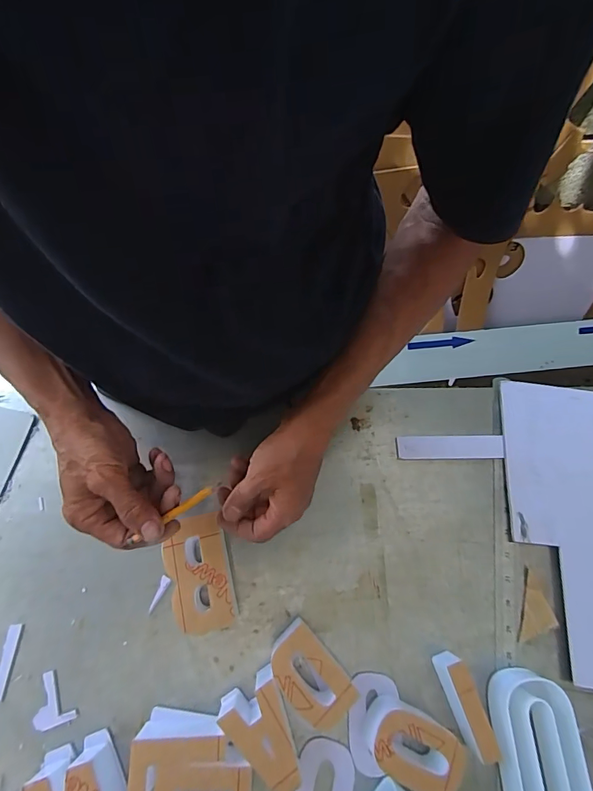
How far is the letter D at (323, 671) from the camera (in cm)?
41.2
